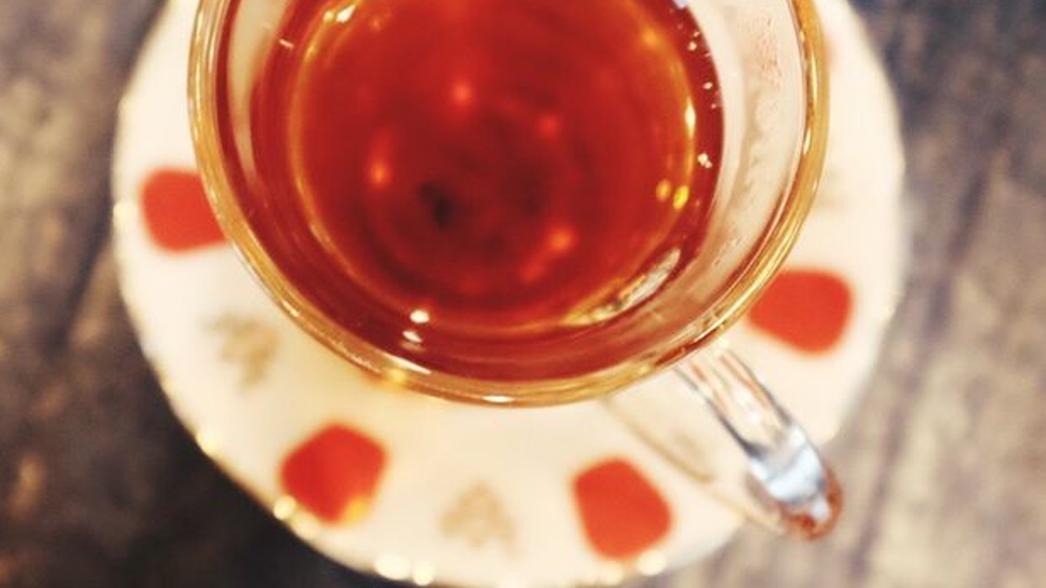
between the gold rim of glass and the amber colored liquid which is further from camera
The amber colored liquid.
